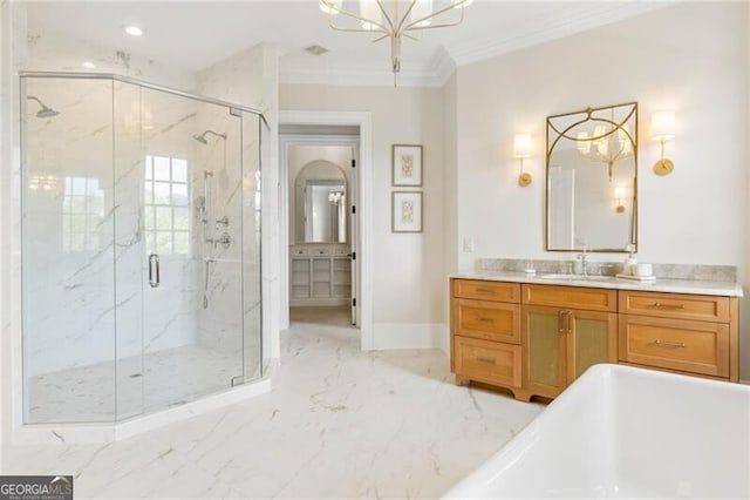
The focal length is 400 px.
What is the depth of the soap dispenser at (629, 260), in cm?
275.8
